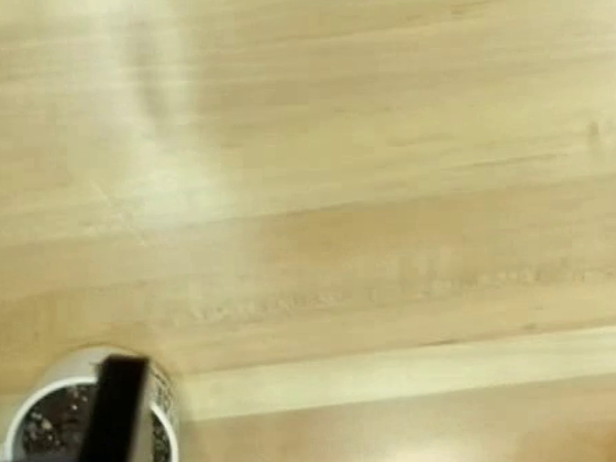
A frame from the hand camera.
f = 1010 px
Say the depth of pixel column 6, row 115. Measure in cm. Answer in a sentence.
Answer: In this image, the depth of pixel column 6, row 115 is roughly 48.1 cm.
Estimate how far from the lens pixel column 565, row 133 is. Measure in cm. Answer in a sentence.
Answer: The camera sees pixel column 565, row 133 at a depth of 49.9 cm.
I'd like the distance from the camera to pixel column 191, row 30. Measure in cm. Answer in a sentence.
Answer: The depth of pixel column 191, row 30 is 47.8 cm.
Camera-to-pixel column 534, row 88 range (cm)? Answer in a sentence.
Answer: From where the picture was taken, pixel column 534, row 88 is about 49.4 cm away.
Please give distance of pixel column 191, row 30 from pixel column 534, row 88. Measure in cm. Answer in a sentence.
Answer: The straight-line distance between pixel column 191, row 30 and pixel column 534, row 88 is 16.6 cm.
